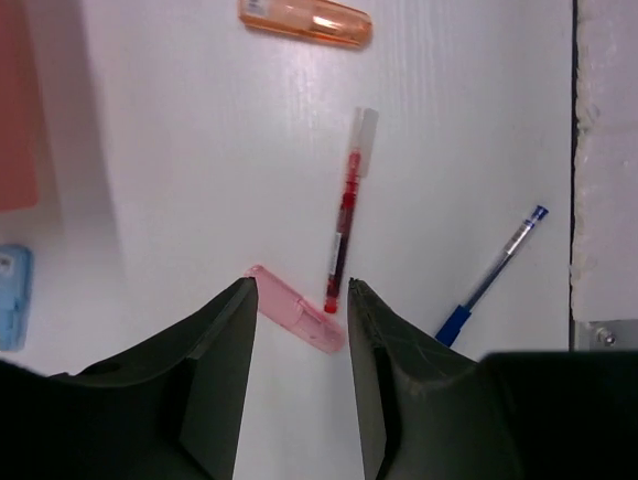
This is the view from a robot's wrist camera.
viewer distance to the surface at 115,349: 33.1 cm
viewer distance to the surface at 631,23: 25.5 cm
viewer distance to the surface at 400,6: 27.1 cm
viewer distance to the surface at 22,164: 23.8 cm
